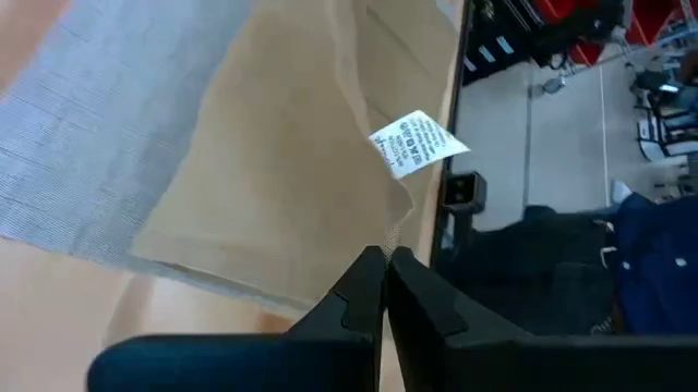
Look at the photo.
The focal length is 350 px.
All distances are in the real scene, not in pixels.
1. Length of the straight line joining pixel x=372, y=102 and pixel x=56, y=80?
I get 27.6 cm.
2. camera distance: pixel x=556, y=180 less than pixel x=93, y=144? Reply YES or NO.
NO.
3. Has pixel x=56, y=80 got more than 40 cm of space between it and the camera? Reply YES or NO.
NO.
